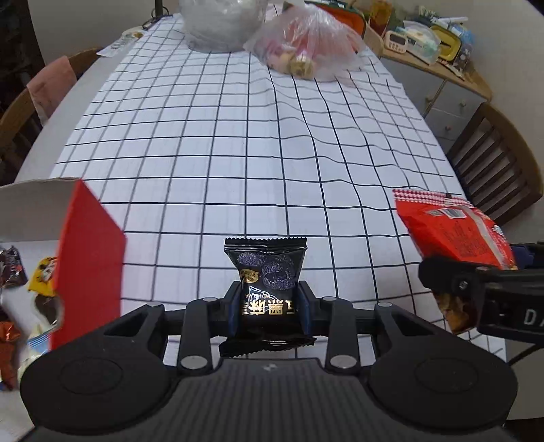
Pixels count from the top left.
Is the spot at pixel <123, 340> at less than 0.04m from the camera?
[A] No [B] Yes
A
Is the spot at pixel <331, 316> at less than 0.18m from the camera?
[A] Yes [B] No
A
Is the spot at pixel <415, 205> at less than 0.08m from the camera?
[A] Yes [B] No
B
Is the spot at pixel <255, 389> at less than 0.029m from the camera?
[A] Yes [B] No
B
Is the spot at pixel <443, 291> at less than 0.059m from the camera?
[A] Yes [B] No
B
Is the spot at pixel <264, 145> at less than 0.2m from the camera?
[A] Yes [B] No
B
